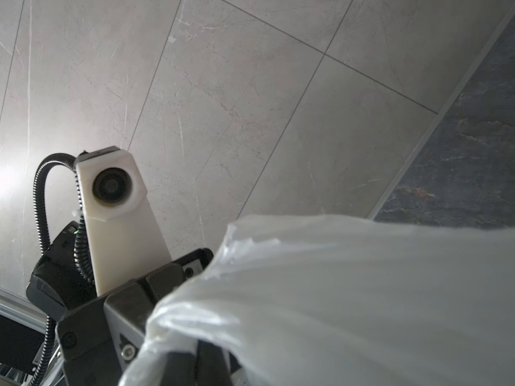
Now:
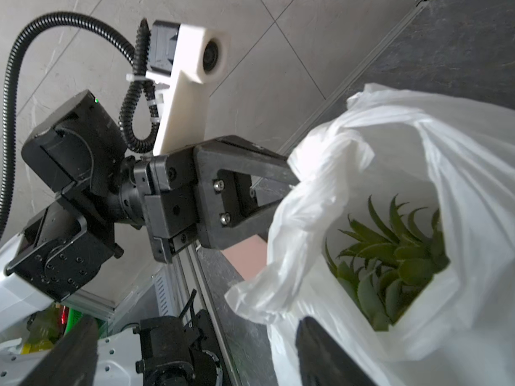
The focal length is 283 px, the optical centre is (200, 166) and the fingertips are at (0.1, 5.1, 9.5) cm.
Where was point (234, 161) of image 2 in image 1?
[125, 325]
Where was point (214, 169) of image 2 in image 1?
[117, 331]
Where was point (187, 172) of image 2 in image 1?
[102, 329]
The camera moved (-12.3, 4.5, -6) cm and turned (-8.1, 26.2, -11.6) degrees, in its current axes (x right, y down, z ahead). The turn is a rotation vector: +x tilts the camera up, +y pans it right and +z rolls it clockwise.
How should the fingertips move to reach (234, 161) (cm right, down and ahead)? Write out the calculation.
Match in image 1: (125, 325)
Lens distortion: small
Without the rotation = (125, 325) rotated by (8.1, -26.2, 11.6) degrees = (-70, 277)
Shift in x = -70 − 234 = -304 px
Pixels from centre = -70 − 200 = -270 px
Depth = (focal length × move right − pixels from centre × move ahead) ÷ shift = (283 × (-12.3) − (-270) × (-6)) ÷ (-304) = (-3480.9 − 1620) ÷ (-304) = -5100.9 ÷ (-304) = 16.8 cm
Right of the camera = (x − centre x) × depth ÷ focal length = (234 − 200) × 16.8 ÷ 283 = 2.0 cm
Down from the camera = (y − centre y) × depth ÷ focal length = (161 − 166) × 16.8 ÷ 283 = -0.3 cm
Offset = (right, down, depth) − fingertips = (2.0, -0.3, 16.8) − (0.1, 5.1, 9.5) = (1.9, -5.4, 7.3) cm
Between the fingers? no
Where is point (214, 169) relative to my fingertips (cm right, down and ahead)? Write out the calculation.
Match in image 1: (117, 331)
Lens distortion: small
Without the rotation = (117, 331) rotated by (8.1, -26.2, 11.6) degrees = (-84, 284)
Shift in x = -84 − 214 = -298 px
Pixels from centre = -84 − 200 = -284 px
Depth = (focal length × move right − pixels from centre × move ahead) ÷ shift = (283 × (-12.3) − (-284) × (-6)) ÷ (-298) = (-3480.9 − 1704) ÷ (-298) = -5184.9 ÷ (-298) = 17.4 cm
Right of the camera = (x − centre x) × depth ÷ focal length = (214 − 200) × 17.4 ÷ 283 = 0.9 cm
Down from the camera = (y − centre y) × depth ÷ focal length = (169 − 166) × 17.4 ÷ 283 = 0.2 cm
Offset = (right, down, depth) − fingertips = (0.9, 0.2, 17.4) − (0.1, 5.1, 9.5) = (0.8, -4.9, 7.9) cm
Between the fingers? no
